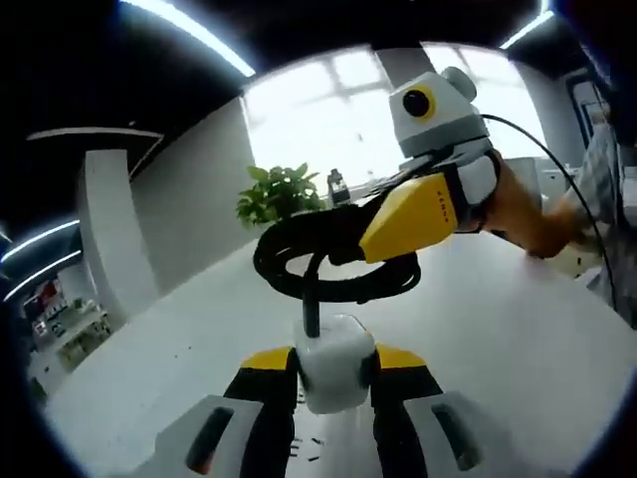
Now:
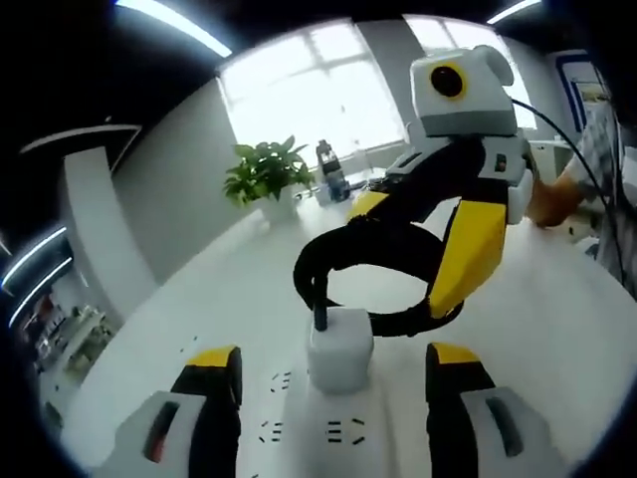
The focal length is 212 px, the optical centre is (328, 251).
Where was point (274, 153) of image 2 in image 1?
[287, 179]
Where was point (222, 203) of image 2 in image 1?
[233, 223]
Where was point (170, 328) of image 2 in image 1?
[169, 334]
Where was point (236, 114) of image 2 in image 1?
[256, 134]
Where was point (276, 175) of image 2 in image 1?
[287, 201]
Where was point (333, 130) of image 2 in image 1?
[348, 159]
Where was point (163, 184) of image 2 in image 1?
[179, 196]
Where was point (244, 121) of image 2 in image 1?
[264, 143]
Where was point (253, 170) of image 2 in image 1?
[265, 194]
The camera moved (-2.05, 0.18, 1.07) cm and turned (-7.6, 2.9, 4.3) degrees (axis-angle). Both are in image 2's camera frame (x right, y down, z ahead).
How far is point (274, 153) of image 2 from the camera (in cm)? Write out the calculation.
In image 1: (287, 179)
Lens distortion: too large to triangulate
Depth ≈ 75.5 cm
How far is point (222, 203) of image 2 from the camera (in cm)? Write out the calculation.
In image 1: (233, 223)
Lens distortion: too large to triangulate
Depth ≈ 220.5 cm
